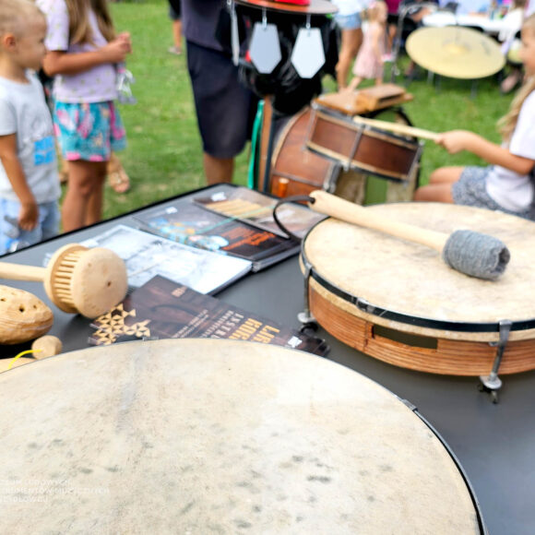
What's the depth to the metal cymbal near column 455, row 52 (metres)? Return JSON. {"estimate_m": 3.09}
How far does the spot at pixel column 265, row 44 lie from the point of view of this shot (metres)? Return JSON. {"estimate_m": 1.71}
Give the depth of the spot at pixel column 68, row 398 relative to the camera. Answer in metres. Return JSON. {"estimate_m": 1.08}
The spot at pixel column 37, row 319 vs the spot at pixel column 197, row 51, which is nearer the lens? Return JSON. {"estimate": "spot at pixel column 37, row 319"}
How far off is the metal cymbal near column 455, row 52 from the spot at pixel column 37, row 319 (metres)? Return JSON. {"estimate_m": 2.30}
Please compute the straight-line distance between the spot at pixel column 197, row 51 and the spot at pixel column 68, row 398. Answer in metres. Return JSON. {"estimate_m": 1.47}
